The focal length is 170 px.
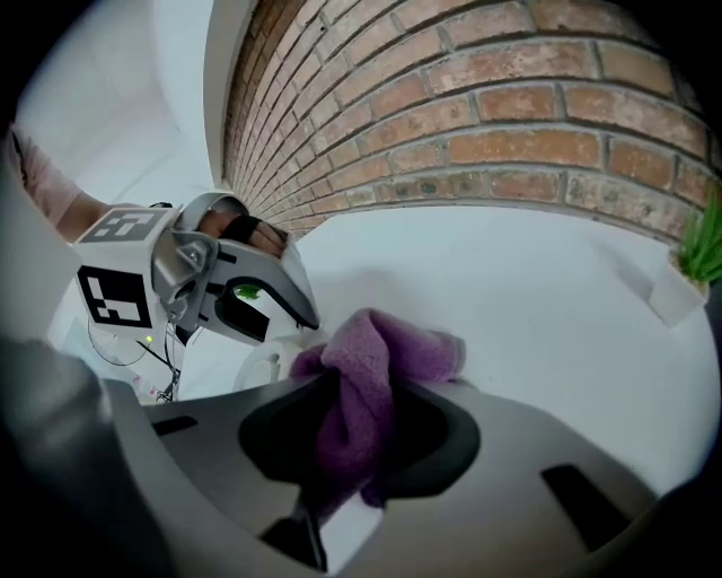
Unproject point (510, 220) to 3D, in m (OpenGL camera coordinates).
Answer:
(0.212, 0.092, -0.188)

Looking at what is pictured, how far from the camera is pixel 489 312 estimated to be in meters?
0.119

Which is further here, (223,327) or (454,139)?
(454,139)

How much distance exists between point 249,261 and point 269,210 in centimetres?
119.4

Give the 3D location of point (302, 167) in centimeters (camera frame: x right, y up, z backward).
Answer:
(-19.9, 40.0, -49.3)

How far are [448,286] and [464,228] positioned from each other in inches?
4.71

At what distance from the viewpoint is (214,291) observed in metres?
0.114

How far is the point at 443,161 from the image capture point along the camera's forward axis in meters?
0.237

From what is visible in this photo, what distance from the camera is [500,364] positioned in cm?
8.9

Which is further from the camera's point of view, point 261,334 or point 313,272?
point 313,272

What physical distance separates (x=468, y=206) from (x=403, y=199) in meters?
0.143

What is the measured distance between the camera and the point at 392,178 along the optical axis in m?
0.331

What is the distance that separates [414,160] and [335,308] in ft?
0.983

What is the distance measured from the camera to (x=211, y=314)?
123 millimetres

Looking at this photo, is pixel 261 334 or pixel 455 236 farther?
pixel 455 236

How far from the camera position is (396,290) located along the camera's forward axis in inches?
7.18

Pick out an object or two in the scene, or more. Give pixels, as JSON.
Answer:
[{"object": "fan", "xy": [262, 367]}, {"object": "cloth", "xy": [366, 378]}]

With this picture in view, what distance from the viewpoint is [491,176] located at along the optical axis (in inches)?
7.91
